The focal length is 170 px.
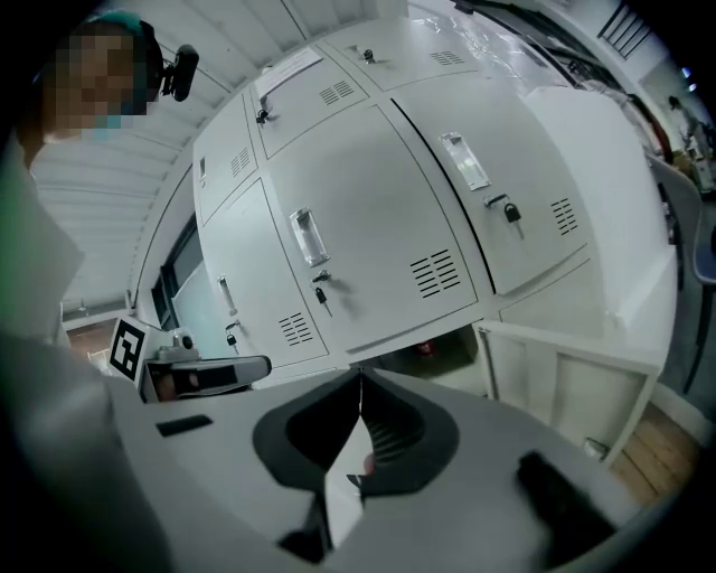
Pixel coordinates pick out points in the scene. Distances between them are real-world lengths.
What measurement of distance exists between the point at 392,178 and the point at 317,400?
30.6 cm

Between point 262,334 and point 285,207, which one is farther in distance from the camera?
point 262,334

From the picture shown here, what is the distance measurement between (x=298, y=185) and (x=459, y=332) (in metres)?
0.611

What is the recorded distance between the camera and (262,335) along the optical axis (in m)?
0.362

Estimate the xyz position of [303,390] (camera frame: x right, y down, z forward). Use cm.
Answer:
(-2.8, 5.3, 7.5)

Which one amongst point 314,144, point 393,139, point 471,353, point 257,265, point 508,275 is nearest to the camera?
point 508,275

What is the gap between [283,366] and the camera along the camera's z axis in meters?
0.360

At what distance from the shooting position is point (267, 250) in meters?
0.330

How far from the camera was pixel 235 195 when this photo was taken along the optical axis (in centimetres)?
34.1

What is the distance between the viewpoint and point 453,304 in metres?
0.256

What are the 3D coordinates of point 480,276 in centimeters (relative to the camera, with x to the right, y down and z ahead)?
(19.6, -1.3, 24.2)

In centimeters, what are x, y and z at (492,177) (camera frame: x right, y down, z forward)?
(21.2, -17.3, 20.2)

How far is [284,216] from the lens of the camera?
310mm

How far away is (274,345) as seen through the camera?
35.6 centimetres

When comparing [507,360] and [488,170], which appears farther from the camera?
[507,360]

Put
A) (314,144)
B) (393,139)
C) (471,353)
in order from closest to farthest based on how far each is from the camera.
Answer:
(393,139) → (314,144) → (471,353)

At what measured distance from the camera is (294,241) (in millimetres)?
311

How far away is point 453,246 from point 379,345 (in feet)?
0.691

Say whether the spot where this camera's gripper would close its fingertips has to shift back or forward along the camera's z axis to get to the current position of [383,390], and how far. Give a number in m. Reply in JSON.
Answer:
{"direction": "back", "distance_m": 0.026}

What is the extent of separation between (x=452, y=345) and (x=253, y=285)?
0.637 m

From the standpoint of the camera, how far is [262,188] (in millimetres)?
319

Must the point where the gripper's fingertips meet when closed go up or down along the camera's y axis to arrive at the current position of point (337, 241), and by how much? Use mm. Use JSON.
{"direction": "up", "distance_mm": 129}

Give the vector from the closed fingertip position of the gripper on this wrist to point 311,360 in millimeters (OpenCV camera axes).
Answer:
(-97, 109, 229)

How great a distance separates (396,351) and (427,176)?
23.21 inches

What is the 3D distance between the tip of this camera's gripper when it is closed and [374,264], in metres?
0.192

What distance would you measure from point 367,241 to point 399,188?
0.342 feet

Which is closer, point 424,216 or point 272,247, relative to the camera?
point 424,216
